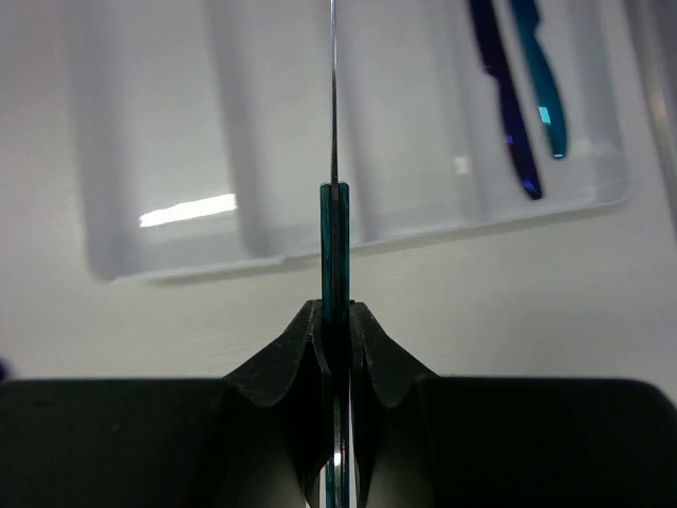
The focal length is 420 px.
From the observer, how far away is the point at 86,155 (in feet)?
1.053

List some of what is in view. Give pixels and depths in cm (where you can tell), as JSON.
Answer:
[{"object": "blue knife", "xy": [507, 107], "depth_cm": 30.4}, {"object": "tray", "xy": [180, 254], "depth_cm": 31.5}, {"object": "teal-handled knife", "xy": [334, 243]}]

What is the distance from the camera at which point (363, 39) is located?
0.310 metres

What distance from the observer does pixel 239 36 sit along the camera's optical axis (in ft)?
1.031

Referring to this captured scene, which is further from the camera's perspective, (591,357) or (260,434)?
(591,357)

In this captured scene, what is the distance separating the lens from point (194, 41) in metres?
0.316

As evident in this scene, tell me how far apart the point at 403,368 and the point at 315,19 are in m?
0.304

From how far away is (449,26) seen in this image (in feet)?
1.007

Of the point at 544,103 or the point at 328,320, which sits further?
the point at 544,103

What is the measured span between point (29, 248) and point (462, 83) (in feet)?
1.167

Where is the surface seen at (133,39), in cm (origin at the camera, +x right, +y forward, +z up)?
(-15.5, 31.7, 16.4)

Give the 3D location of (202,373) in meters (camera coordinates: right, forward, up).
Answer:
(-0.101, 0.316, -0.092)

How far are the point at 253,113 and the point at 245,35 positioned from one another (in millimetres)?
60

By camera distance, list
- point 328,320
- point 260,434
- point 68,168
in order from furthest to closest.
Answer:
point 68,168 → point 328,320 → point 260,434

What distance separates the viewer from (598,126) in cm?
30.0

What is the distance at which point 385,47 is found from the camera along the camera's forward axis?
30.9cm

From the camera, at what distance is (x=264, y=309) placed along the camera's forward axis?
315 mm

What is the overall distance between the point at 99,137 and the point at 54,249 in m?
0.094
